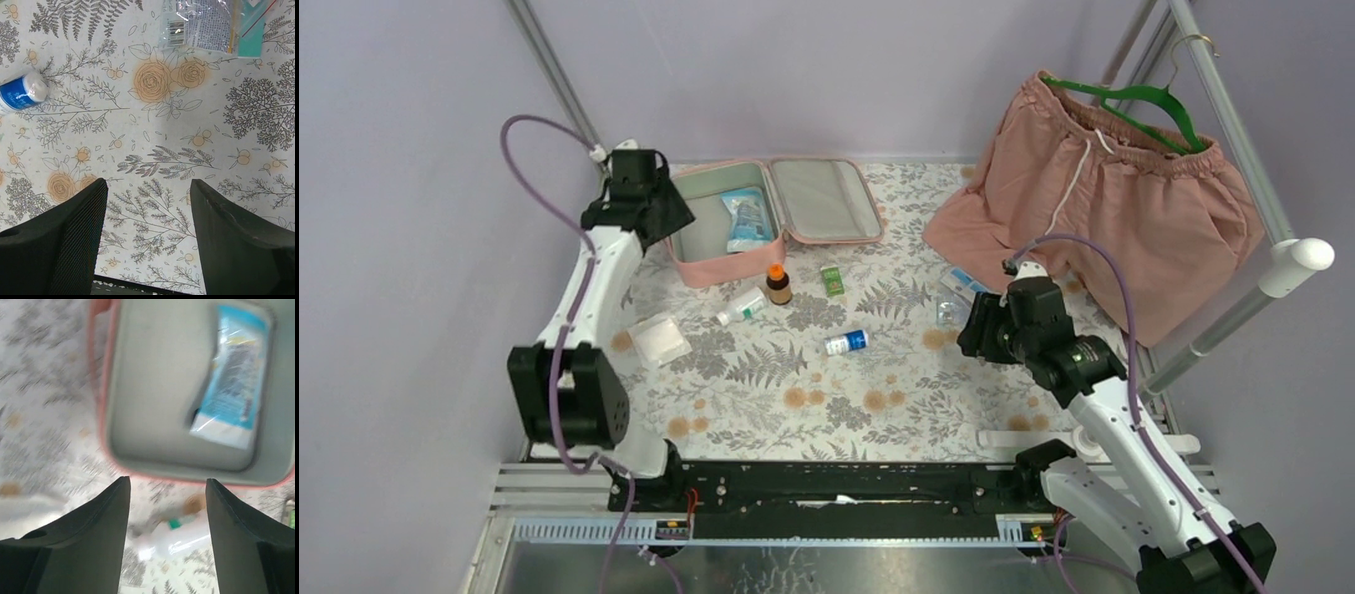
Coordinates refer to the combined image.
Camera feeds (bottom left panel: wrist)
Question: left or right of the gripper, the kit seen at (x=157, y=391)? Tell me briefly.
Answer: Easy: left.

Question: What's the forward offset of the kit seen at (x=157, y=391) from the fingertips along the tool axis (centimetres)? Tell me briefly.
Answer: 19 cm.

